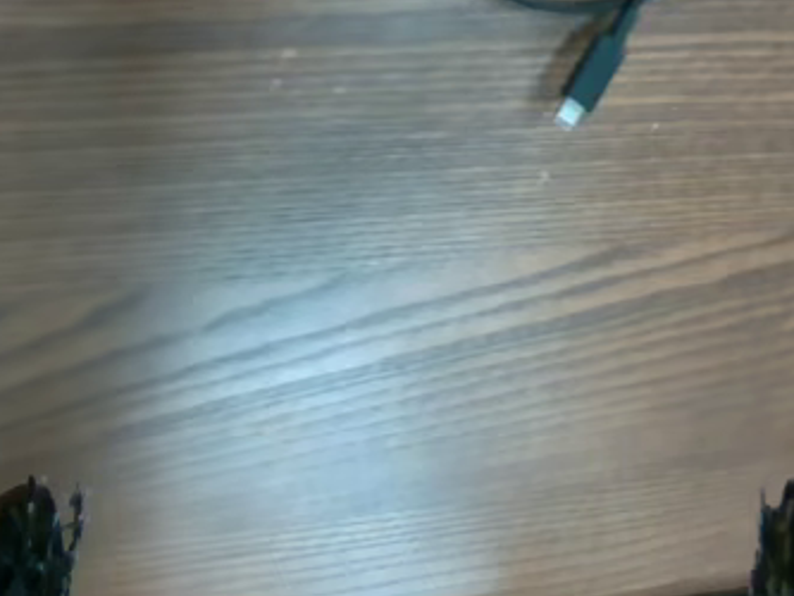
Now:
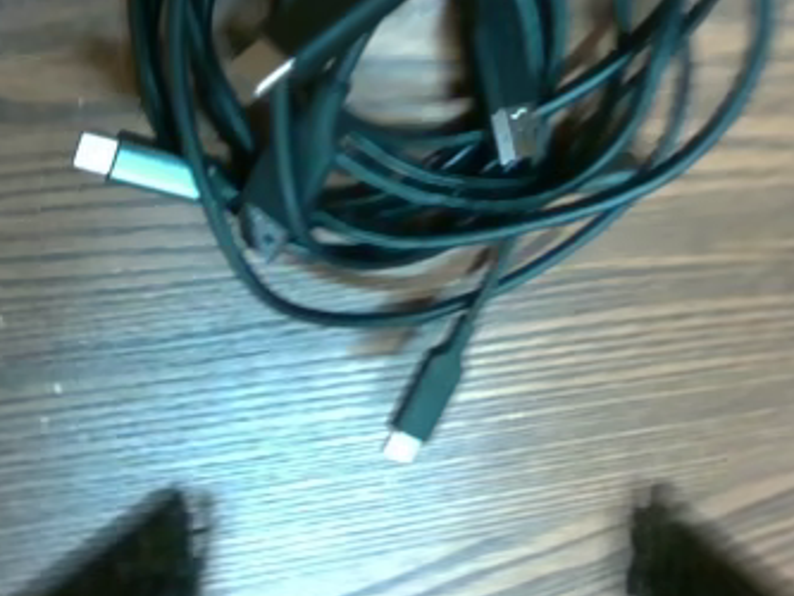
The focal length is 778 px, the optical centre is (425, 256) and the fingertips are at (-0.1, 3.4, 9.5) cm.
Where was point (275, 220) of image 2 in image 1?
out of view
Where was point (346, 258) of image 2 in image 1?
out of view
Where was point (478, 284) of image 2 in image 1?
out of view
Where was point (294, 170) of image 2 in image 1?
out of view
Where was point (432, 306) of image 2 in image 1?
[599, 1]
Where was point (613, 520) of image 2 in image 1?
[730, 243]
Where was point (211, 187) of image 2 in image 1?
out of view
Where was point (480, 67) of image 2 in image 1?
out of view
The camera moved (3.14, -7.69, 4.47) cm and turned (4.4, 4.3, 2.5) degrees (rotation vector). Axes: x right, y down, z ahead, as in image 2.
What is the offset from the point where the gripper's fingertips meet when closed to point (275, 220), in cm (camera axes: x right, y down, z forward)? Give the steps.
Match in image 1: out of view, so can't triangulate
Depth by eye ≈ 16.6 cm
Right of the camera = (x - centre x) * depth / focal length = (275 - 425) * 16.6 / 778 = -3.2 cm
Down from the camera = (y - centre y) * depth / focal length = (220 - 256) * 16.6 / 778 = -0.8 cm
Offset = (right, down, depth) - fingertips = (-3.2, -0.8, 16.6) - (-0.1, 3.4, 9.5) = (-3.1, -4.2, 7.1) cm
If I closed now, would that point be between the fingertips? no
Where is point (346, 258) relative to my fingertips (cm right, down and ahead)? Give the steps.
Match in image 1: out of view, so can't triangulate
Depth by eye ≈ 19.0 cm
Right of the camera = (x - centre x) * depth / focal length = (346 - 425) * 19.0 / 778 = -1.9 cm
Down from the camera = (y - centre y) * depth / focal length = (258 - 256) * 19.0 / 778 = 0.0 cm
Offset = (right, down, depth) - fingertips = (-1.9, 0.0, 19.0) - (-0.1, 3.4, 9.5) = (-1.8, -3.4, 9.5) cm
If I closed now, would that point be between the fingertips? no
